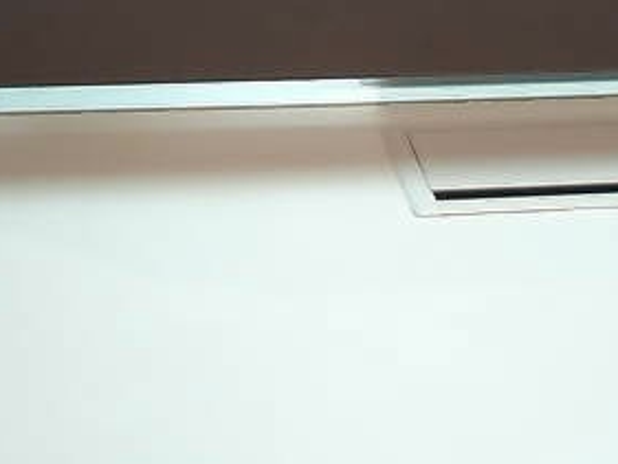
(1) Figure out whether point (x=506, y=196) or point (x=51, y=436) is nearer the camera.
Solution: Point (x=51, y=436)
(2) In this image, is point (x=214, y=359) over 230 mm away from the camera? True or false?
Solution: True
(3) Which is closer to the camera if you compare point (x=276, y=304) and point (x=564, y=51)?
Solution: Point (x=276, y=304)
(4) In this picture, how far from the camera is point (x=350, y=392)? Roughly is fine.
Solution: 398 mm
(5) Could you estimate how far point (x=502, y=410) is from the camera? Roughly is fine.
Solution: 387 mm
(6) what is distance between point (x=502, y=410) and point (x=51, y=436)
Roughly is fine.
Solution: 170 mm
